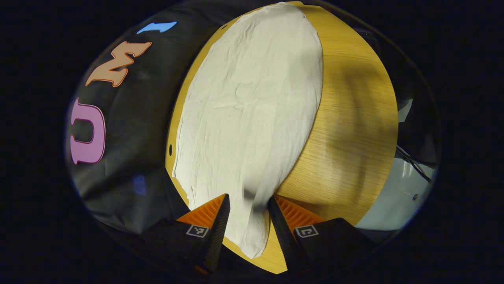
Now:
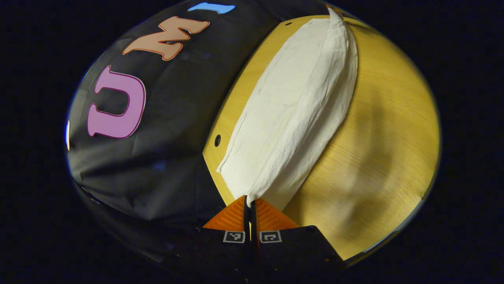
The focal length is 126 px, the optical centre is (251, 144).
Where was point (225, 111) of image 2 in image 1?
[171, 121]
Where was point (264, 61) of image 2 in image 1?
[195, 68]
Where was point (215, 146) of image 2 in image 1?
[170, 155]
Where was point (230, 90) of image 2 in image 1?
[174, 101]
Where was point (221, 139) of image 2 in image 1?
[172, 148]
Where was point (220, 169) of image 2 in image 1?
[174, 173]
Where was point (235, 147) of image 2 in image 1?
[178, 149]
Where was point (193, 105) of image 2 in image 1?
[145, 122]
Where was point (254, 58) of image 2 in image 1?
[190, 67]
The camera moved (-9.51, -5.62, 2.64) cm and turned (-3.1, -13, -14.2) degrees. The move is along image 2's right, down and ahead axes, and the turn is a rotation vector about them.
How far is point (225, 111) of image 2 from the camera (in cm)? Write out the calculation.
Match in image 1: (171, 121)
Lens distortion: too large to triangulate
Estimated depth ≈ 51.5 cm
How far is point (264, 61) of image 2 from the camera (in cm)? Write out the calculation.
Match in image 1: (195, 68)
Lens distortion: too large to triangulate
Estimated depth ≈ 39.2 cm
